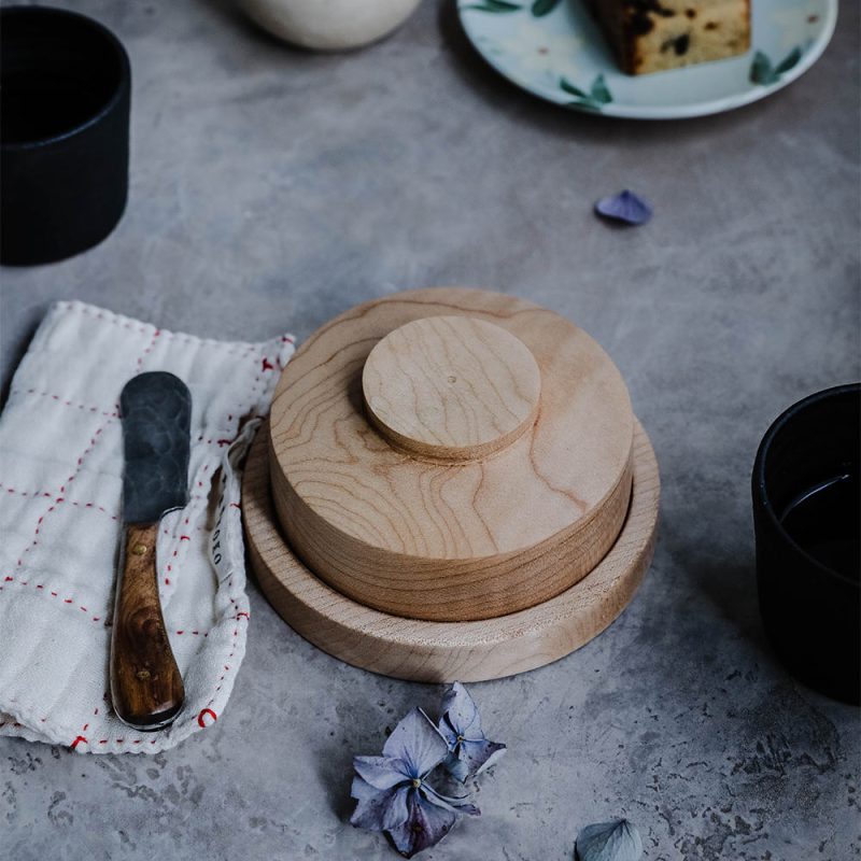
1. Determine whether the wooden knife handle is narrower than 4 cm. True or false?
True
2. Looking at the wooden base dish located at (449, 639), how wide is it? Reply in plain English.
I'd put it at 13.5 cm.
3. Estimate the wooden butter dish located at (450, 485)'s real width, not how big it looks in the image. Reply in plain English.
About 14.9 cm, judging by the image.
